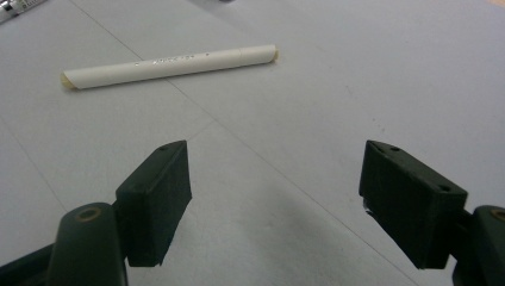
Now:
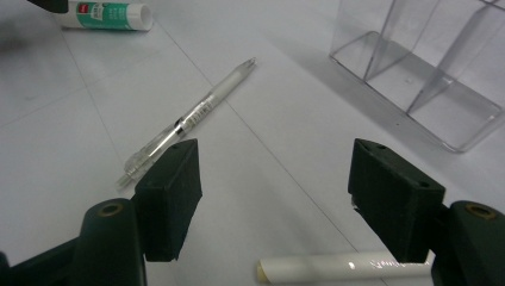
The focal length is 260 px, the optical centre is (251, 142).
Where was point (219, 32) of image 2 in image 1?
out of view
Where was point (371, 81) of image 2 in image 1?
out of view
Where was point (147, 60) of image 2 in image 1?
out of view
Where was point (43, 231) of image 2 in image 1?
out of view
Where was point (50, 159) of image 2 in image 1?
out of view
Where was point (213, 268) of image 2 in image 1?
[29, 92]
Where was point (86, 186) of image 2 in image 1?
out of view
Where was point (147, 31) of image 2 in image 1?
out of view
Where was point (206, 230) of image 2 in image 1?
[27, 71]
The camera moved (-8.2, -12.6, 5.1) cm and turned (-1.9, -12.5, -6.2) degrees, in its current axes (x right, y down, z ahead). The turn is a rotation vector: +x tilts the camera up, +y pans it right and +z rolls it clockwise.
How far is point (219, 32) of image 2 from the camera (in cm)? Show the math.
Match in image 1: out of view, so can't triangulate
Estimated depth: about 26.0 cm
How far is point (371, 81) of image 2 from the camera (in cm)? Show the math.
Match in image 1: out of view, so can't triangulate
Estimated depth: about 20.8 cm
